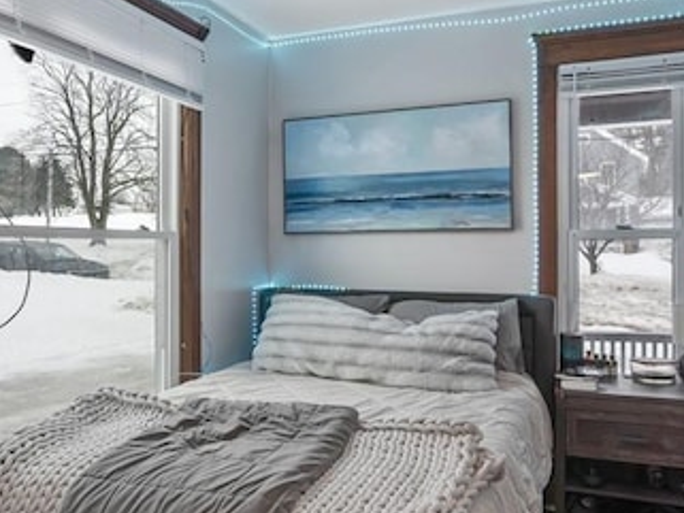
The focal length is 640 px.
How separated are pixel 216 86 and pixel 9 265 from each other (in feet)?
4.90

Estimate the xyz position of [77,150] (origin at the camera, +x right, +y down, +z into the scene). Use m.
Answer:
(-1.05, -0.43, 2.50)

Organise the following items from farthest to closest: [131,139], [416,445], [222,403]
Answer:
[131,139] → [222,403] → [416,445]

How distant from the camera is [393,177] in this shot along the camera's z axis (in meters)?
3.52

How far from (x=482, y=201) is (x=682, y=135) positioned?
100 cm

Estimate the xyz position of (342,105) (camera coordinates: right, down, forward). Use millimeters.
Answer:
(-2, -880, 3641)

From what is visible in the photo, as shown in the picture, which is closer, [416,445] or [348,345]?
[416,445]

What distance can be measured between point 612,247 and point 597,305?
305mm

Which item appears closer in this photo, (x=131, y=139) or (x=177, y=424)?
(x=177, y=424)

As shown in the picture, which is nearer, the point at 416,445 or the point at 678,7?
the point at 416,445

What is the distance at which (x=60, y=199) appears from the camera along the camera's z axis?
2.39m

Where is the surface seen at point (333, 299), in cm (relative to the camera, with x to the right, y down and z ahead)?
(-5, 22, 339)

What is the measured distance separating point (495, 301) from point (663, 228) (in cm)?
90

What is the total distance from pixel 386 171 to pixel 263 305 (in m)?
1.03

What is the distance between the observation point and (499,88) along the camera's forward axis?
3.34 metres

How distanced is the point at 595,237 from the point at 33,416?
8.83 ft

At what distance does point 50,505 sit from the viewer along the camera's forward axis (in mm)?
1640

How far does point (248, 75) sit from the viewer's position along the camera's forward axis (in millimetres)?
3573

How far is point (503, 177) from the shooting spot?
131 inches

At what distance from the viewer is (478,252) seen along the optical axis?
340 centimetres

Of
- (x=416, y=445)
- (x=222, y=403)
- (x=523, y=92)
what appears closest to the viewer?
(x=416, y=445)

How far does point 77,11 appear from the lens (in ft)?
7.57

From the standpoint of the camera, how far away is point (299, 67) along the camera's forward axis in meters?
3.73
